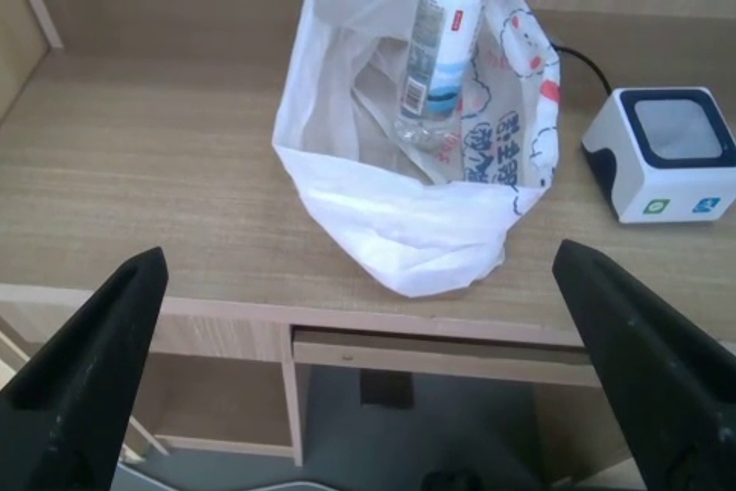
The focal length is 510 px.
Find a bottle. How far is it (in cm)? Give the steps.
Pixel: (435, 53)
Edge pixels: (408, 65), (463, 77)
Size in the image = √((463 - 408)² + (77 - 65)²) = 56 px
Actual size ≈ 4.8 cm
Depth = focal length · actual size / size in the image = 510 · 4.8 / 56 = 43.7 cm
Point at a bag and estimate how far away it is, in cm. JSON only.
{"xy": [418, 210], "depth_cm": 36.1}
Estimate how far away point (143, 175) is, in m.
0.47
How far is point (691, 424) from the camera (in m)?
0.08
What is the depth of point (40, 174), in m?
0.47
